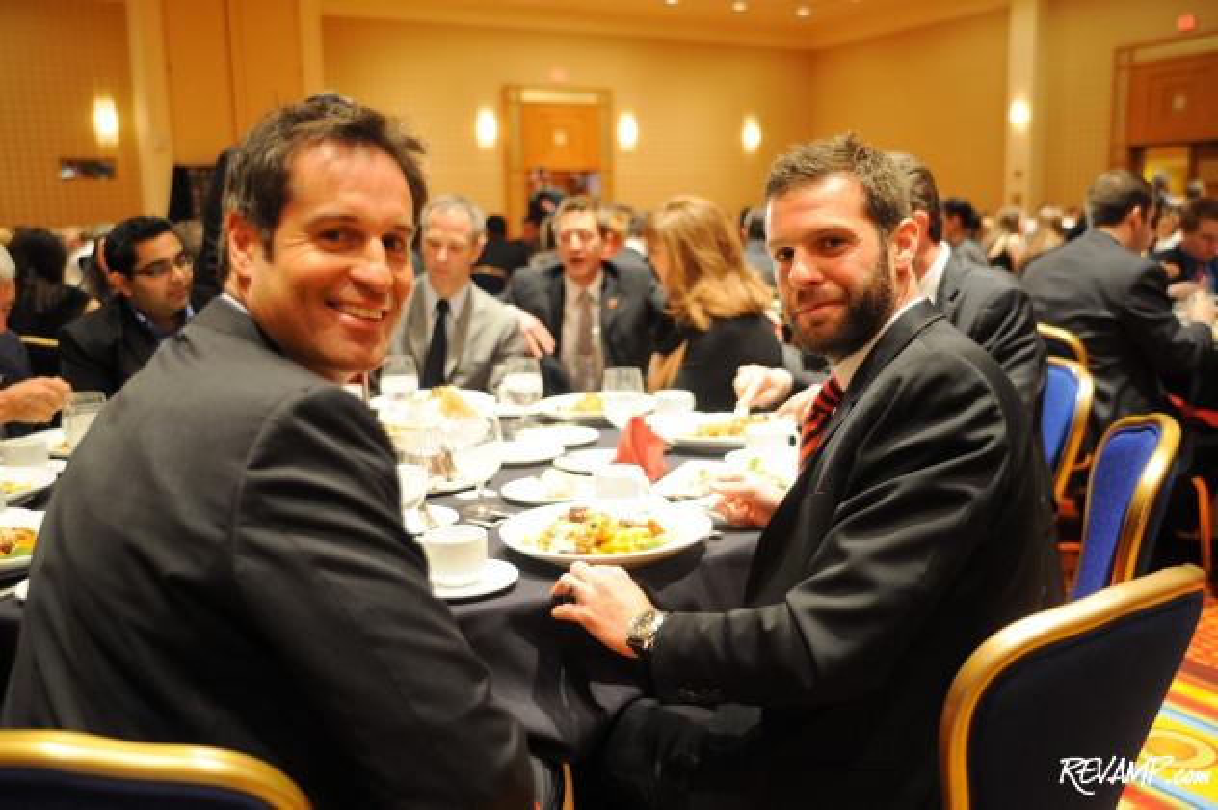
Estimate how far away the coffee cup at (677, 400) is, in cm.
287.2
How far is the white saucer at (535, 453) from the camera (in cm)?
251.6
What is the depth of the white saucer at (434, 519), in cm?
195.9
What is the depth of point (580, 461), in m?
2.392
